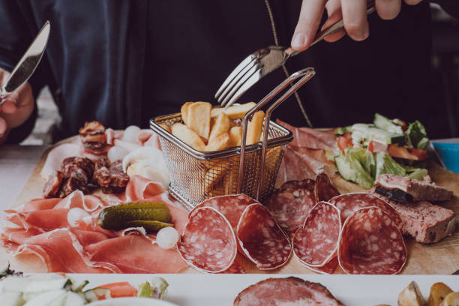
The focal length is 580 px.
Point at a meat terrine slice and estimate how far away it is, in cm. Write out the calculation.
Pixel: (424, 220)
Edge pixels: (376, 194), (454, 231)
Apparent size = sqrt((454 - 376)^2 + (231 - 194)^2) = 86 px
Actual size ≈ 7.7 cm
Distance from the camera = focal length * actual size / apparent size = 580 * 7.7 / 86 = 51.9 cm
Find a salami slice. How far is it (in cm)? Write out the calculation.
Pixel: (361, 202)
Edge pixels: (331, 199), (399, 214)
Apparent size = sqrt((399 - 331)^2 + (214 - 199)^2) = 70 px
Actual size ≈ 6.2 cm
Distance from the camera = focal length * actual size / apparent size = 580 * 6.2 / 70 = 51.4 cm
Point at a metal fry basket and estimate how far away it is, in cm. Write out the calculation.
Pixel: (228, 161)
Edge pixels: (169, 185), (313, 74)
Apparent size = sqrt((313 - 169)^2 + (185 - 74)^2) = 182 px
Actual size ≈ 16.9 cm
Distance from the camera = focal length * actual size / apparent size = 580 * 16.9 / 182 = 53.9 cm
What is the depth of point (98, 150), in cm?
63.7
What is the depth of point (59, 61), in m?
0.740
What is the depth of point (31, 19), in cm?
71.2
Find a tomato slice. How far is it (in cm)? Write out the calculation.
Pixel: (120, 289)
Edge pixels: (98, 286), (136, 291)
Apparent size = sqrt((136 - 98)^2 + (291 - 286)^2) = 38 px
Actual size ≈ 2.8 cm
Distance from the camera = focal length * actual size / apparent size = 580 * 2.8 / 38 = 42.7 cm
